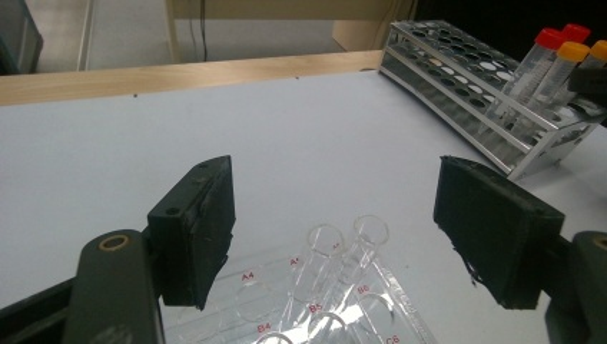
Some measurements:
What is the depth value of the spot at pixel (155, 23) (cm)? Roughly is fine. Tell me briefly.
The spot at pixel (155, 23) is at a depth of 211cm.
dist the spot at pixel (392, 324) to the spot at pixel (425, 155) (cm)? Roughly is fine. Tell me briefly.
The straight-line distance between the spot at pixel (392, 324) and the spot at pixel (425, 155) is 20cm.
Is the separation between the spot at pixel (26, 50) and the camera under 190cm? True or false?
True
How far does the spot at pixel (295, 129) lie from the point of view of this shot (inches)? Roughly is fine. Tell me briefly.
Measured from the camera, the spot at pixel (295, 129) is 13in away.
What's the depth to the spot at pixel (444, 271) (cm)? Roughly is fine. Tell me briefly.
In this image, the depth of the spot at pixel (444, 271) is roughly 24cm.
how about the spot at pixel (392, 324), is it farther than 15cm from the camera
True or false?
True
